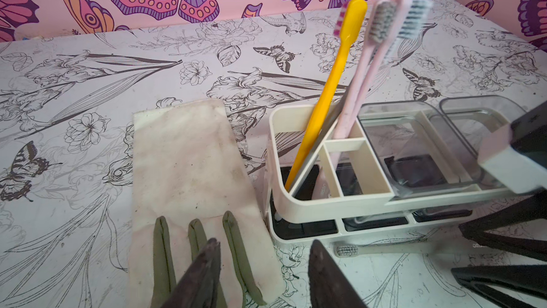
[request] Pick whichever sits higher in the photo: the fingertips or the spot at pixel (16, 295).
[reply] The fingertips.
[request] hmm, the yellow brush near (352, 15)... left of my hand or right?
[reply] Right.
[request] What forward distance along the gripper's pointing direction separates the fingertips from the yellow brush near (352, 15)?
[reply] 8 cm.
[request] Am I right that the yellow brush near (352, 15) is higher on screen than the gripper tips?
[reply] Yes.
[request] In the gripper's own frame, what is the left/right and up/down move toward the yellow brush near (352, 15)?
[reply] 5 cm to the right / 9 cm up.
